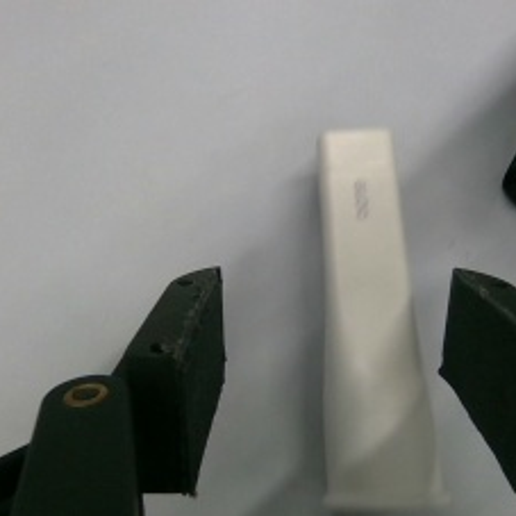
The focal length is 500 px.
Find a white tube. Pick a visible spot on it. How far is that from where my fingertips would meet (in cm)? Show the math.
Where the fingertips would meet: at (335, 305), depth ≈ 11.4 cm
White tube: at (378, 421), depth ≈ 9.7 cm
Ahead = object depth − fingertip depth = 9.7 − 11.4 = -1.7 cm
Right of the fingertips ≈ 0.7 cm
Down from the fingertips ≈ 2.2 cm
Distance = √(ahead² + right² + down²) = √((-1.7)² + 0.7² + 2.2²) = 2.9 cm
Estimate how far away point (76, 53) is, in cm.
16.6
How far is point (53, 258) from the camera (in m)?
0.142
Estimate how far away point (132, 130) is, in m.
0.154
